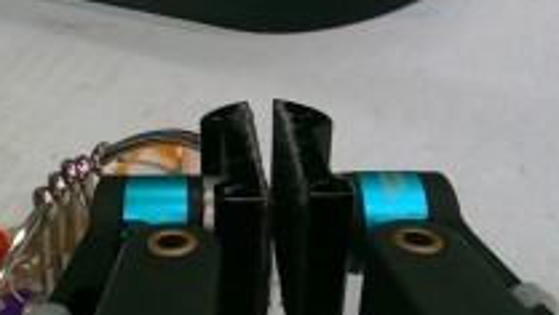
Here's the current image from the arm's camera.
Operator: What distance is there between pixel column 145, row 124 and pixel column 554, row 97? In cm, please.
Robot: 13.0 cm
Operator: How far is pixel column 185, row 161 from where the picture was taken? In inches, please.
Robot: 7.2 in
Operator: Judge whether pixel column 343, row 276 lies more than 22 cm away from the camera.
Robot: no
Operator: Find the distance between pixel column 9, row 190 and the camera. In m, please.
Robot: 0.196 m
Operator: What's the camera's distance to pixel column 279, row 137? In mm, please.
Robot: 107 mm
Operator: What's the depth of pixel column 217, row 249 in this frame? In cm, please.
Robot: 7.4 cm
